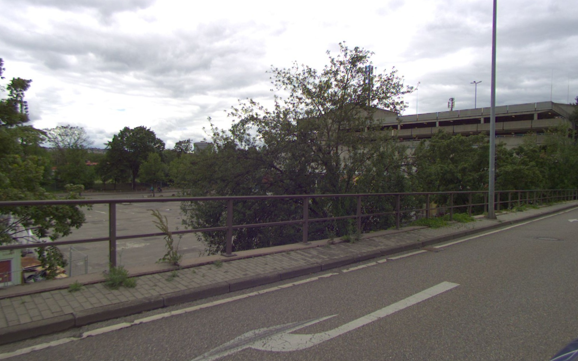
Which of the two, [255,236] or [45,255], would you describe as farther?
[45,255]

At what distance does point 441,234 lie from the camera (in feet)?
34.2

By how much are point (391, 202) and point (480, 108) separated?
67282 millimetres

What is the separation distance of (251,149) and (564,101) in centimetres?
8832

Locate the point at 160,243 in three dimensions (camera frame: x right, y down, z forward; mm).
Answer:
(-11131, 5252, 31394)

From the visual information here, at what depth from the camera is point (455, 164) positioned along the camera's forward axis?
26652 millimetres

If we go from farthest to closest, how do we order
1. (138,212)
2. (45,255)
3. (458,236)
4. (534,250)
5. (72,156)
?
(72,156) → (138,212) → (45,255) → (458,236) → (534,250)

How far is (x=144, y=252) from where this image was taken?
27.9 meters

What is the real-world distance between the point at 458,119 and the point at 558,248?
78.8 meters

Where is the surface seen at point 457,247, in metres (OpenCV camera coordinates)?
(3.97, 1.54, 9.22)

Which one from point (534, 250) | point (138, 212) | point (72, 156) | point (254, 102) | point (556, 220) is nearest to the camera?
point (534, 250)

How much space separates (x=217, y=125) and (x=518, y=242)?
28.3ft

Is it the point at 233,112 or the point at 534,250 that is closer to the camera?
the point at 534,250

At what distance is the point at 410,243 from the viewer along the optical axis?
898cm

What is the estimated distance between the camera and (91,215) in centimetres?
4966

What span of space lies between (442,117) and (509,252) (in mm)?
73417

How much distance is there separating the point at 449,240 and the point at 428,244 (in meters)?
1.17

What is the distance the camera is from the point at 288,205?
35.7 ft

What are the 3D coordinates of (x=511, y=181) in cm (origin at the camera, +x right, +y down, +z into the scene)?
(1441, 6, 2557)

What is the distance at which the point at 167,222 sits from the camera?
551 cm

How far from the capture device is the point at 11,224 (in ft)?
19.8

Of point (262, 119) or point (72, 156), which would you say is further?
point (72, 156)

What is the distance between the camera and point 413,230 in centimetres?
1057
